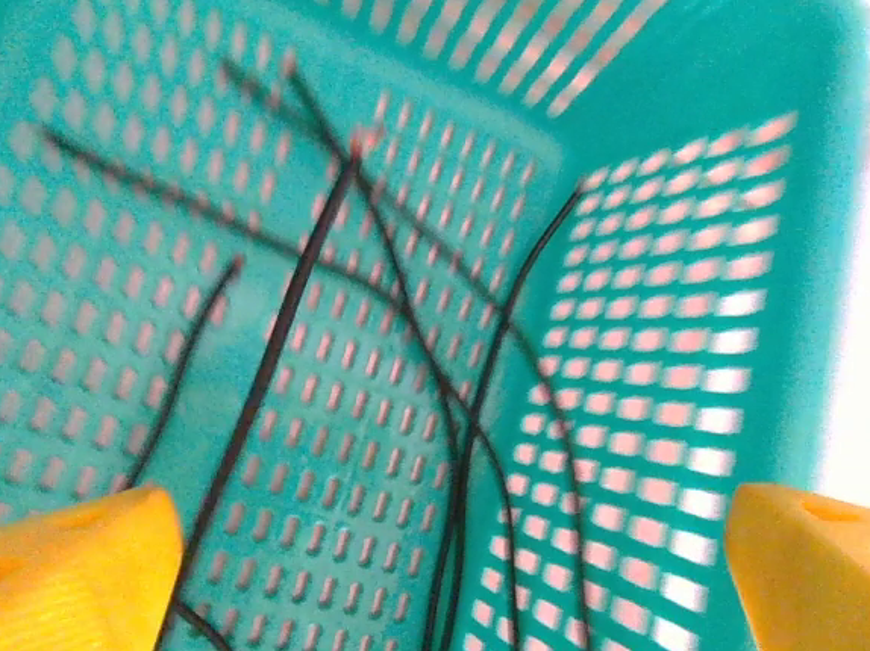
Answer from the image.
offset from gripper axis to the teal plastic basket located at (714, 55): 81 mm right, 60 mm up
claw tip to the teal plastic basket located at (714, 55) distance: 161 mm
